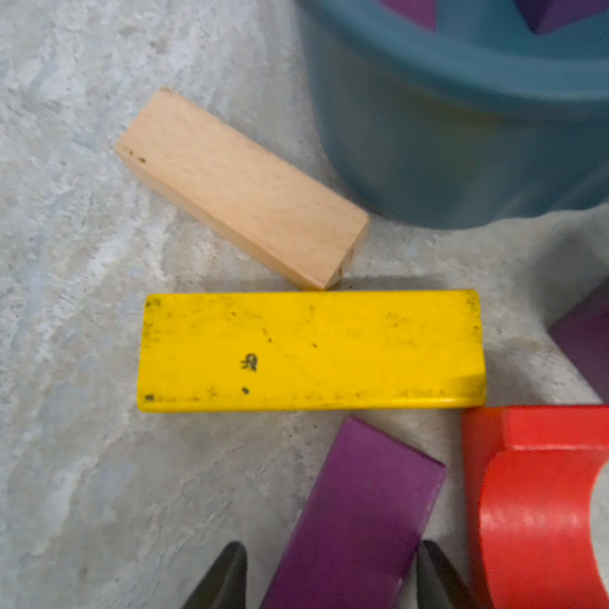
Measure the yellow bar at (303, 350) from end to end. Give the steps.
True span ≈ 8.8 cm
Edge pixels: (141, 353), (482, 348)
Span in pixels = √((482 - 141)² + (353 - 348)²) = 341 px
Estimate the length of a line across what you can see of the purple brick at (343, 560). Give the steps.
True span ≈ 2.9 cm
Edge pixels: (291, 537), (401, 585)
Span in pixels = √((401 - 291)² + (585 - 537)²) = 120 px
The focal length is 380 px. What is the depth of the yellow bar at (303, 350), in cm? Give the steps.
Distance from the camera = focal length × true span / span in pixels = 380 × 8.8 / 341 = 9.8 cm
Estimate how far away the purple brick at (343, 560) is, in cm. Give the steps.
Distance from the camera = focal length × true span / span in pixels = 380 × 2.9 / 120 = 9.2 cm
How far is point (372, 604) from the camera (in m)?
0.091
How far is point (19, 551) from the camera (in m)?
0.103
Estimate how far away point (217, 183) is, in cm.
10.6
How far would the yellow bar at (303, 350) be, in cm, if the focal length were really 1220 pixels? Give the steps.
Distance from the camera = focal length × true span / span in pixels = 1220 × 8.8 / 341 = 31.5 cm
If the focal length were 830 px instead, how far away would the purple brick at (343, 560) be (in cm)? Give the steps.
Distance from the camera = focal length × true span / span in pixels = 830 × 2.9 / 120 = 20.1 cm
